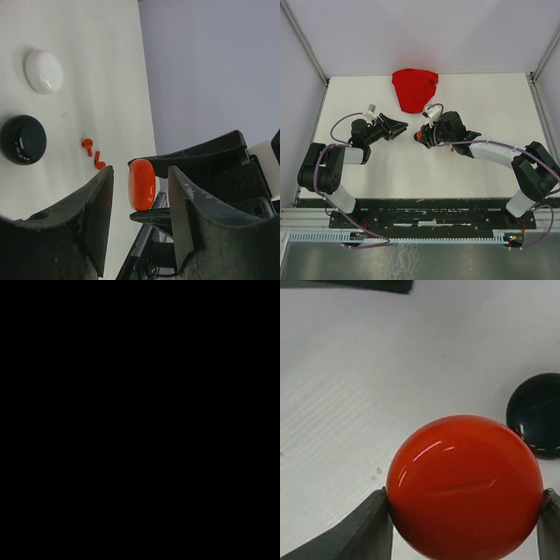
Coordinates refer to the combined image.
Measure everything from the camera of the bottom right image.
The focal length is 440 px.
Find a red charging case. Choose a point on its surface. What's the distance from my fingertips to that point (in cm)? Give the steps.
Where the fingertips would meet: at (466, 498), depth ~ 14.9 cm
Red charging case: at (465, 489), depth ~ 12.7 cm
Forward = object depth - fingertip depth = 12.7 - 14.9 = -2.2 cm
Right of the fingertips ~ 0.0 cm
Down from the fingertips ~ -0.5 cm
Distance = sqrt(forward**2 + right**2 + down**2) = sqrt((-2.2)**2 + 0.0**2 + (-0.5)**2) = 2.3 cm
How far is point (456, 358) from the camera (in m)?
0.27
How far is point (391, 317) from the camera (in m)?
0.28
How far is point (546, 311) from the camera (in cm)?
26.9
